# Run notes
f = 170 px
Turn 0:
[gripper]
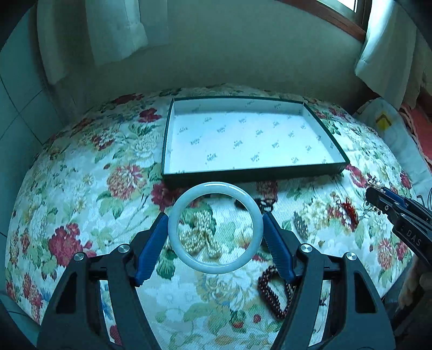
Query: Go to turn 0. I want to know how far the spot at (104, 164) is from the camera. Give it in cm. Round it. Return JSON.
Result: {"answer_cm": 26}
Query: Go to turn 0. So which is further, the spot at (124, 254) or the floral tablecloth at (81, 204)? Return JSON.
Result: {"answer": "floral tablecloth at (81, 204)"}
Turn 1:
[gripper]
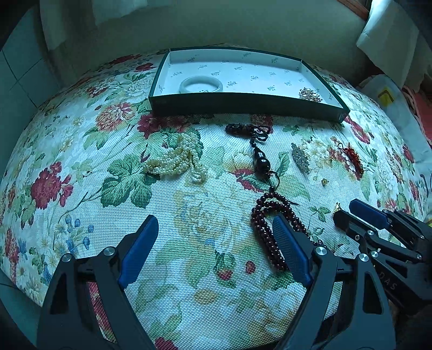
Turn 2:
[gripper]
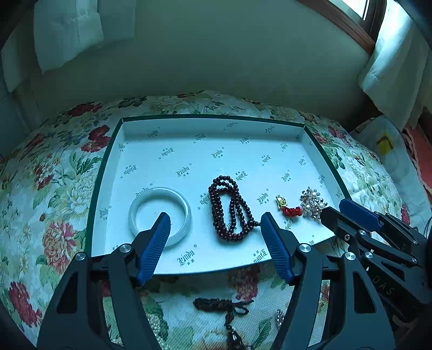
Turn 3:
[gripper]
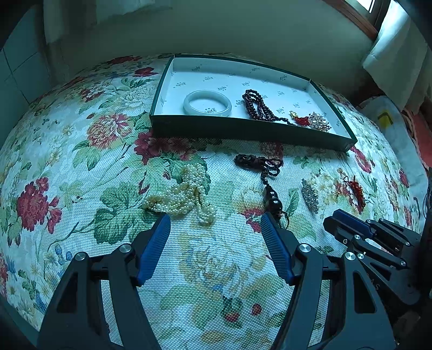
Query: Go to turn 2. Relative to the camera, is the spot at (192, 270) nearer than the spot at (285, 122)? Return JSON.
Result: {"answer": true}
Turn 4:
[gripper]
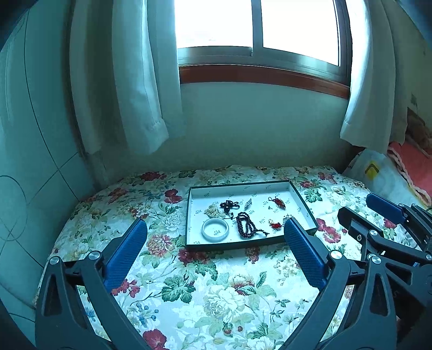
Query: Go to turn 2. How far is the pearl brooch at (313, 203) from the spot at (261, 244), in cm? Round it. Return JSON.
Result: {"answer_cm": 9}
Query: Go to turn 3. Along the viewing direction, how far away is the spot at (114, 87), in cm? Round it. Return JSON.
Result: {"answer_cm": 24}
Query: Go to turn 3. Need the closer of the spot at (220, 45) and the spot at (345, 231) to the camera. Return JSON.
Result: {"answer": "spot at (345, 231)"}
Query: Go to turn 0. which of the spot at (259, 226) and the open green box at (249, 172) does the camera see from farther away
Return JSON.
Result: {"answer": "open green box at (249, 172)"}
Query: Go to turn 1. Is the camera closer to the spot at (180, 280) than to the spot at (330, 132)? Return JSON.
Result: {"answer": true}
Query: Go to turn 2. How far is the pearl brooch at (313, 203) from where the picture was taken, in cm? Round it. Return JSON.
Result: {"answer_cm": 20}
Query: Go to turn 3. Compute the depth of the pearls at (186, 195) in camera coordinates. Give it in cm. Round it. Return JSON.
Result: {"answer_cm": 15}
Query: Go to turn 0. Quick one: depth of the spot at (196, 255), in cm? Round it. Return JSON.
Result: {"answer_cm": 18}
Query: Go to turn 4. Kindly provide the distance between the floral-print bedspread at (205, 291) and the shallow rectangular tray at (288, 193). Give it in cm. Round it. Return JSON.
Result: {"answer_cm": 39}
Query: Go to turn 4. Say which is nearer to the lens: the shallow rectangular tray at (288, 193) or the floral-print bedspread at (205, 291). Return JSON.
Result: {"answer": "floral-print bedspread"}
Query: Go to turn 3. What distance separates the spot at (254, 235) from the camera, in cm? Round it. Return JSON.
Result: {"answer_cm": 15}
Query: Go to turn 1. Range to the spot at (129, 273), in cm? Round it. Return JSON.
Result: {"answer_cm": 6}
